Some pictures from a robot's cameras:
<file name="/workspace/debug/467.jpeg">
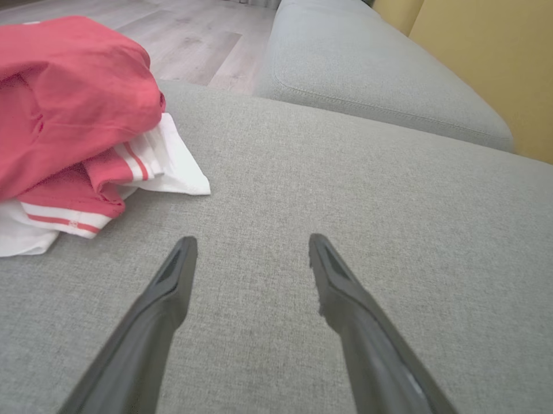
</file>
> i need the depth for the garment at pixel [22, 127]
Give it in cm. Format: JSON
{"value_cm": 14.8}
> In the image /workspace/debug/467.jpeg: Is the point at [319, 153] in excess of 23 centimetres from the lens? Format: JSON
{"value": true}
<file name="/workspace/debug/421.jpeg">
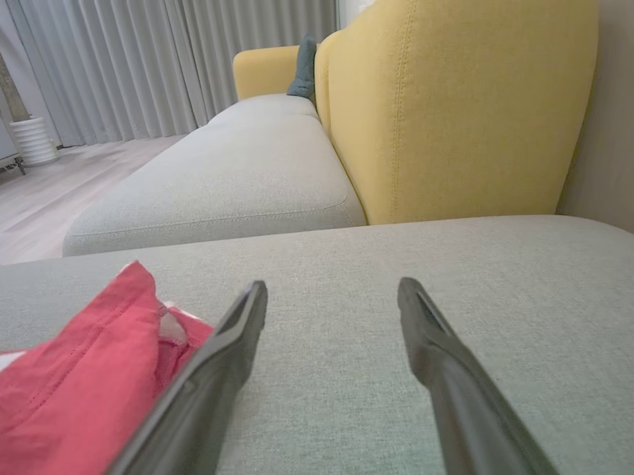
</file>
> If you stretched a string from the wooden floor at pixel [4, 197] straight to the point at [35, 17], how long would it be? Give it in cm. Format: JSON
{"value_cm": 209.3}
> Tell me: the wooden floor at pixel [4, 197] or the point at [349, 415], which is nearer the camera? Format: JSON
{"value": "point at [349, 415]"}
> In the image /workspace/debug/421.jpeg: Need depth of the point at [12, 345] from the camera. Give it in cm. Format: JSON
{"value_cm": 24.9}
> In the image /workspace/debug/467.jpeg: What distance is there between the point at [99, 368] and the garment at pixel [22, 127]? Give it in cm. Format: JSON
{"value_cm": 16.5}
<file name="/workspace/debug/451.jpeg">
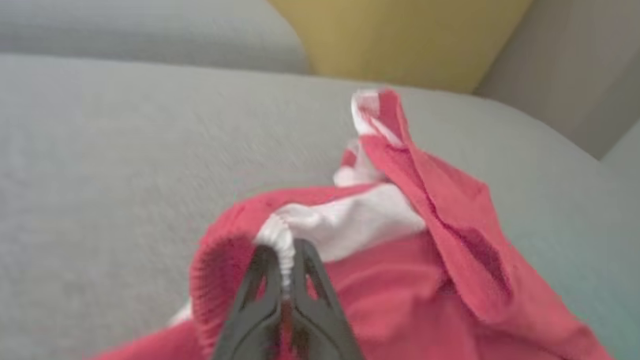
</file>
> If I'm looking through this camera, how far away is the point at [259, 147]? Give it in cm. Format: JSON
{"value_cm": 26.1}
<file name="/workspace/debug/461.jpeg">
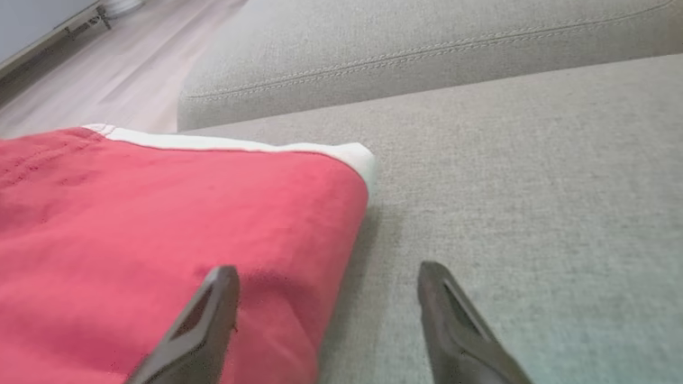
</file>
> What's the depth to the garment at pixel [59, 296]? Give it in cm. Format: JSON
{"value_cm": 10.8}
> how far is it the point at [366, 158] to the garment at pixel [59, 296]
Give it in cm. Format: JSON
{"value_cm": 11.2}
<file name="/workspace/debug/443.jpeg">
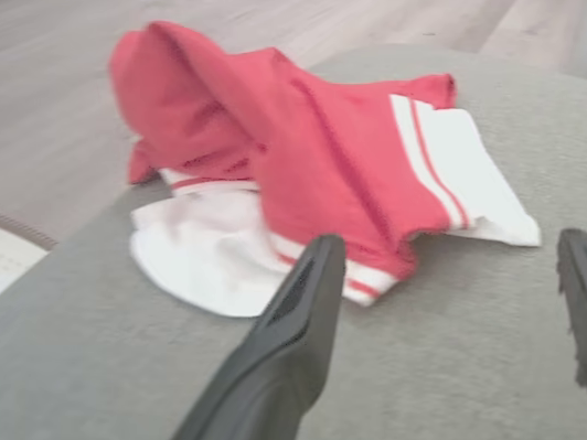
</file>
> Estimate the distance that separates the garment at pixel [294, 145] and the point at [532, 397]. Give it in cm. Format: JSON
{"value_cm": 13.7}
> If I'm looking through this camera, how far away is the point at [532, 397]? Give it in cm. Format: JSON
{"value_cm": 18.5}
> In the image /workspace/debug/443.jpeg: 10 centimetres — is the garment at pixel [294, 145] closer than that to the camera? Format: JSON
{"value": false}
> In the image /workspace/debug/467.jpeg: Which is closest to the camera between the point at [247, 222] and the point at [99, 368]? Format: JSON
{"value": "point at [99, 368]"}
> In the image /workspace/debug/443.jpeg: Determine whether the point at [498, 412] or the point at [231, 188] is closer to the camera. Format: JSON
{"value": "point at [498, 412]"}
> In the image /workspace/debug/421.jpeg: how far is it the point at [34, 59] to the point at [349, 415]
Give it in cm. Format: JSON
{"value_cm": 445.0}
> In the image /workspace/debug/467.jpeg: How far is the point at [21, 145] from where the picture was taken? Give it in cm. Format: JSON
{"value_cm": 14.8}
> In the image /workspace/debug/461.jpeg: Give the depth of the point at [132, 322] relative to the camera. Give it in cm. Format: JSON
{"value_cm": 10.0}
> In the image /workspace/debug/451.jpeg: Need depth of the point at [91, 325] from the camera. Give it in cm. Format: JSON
{"value_cm": 13.3}
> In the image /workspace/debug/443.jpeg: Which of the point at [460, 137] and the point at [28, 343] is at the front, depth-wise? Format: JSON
{"value": "point at [28, 343]"}
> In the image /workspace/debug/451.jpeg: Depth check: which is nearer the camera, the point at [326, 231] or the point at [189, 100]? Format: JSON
{"value": "point at [326, 231]"}
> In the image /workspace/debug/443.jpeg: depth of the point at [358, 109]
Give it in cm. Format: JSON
{"value_cm": 27.5}
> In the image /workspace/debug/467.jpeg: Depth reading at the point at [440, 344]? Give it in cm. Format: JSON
{"value_cm": 16.7}
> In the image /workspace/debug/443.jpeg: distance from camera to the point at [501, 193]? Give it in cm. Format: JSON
{"value_cm": 26.3}
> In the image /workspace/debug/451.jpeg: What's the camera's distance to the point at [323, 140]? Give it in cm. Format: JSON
{"value_cm": 30.3}
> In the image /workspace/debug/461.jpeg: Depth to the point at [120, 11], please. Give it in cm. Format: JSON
{"value_cm": 309.0}
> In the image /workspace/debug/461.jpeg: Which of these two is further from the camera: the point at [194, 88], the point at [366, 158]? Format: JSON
{"value": "point at [194, 88]"}
